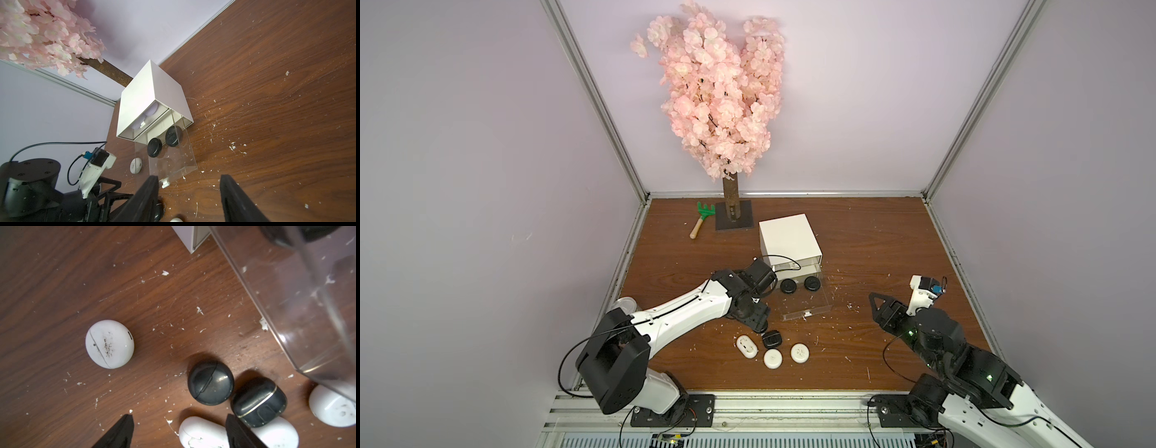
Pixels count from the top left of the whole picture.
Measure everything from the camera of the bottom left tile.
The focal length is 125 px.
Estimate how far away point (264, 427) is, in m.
0.142
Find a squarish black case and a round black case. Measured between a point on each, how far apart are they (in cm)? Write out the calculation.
Squarish black case: at (259, 401), depth ≈ 13.0 cm
Round black case: at (211, 382), depth ≈ 12.8 cm
Offset in the image plane ≈ 5.4 cm
Depth offset = 13.0 - 12.8 = 0.2 cm
Distance = sqrt(offset in the image plane^2 + depth offset^2) = sqrt(5.4^2 + 0.2^2) = 5.4 cm
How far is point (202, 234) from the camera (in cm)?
10.5
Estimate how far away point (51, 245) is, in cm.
12.9
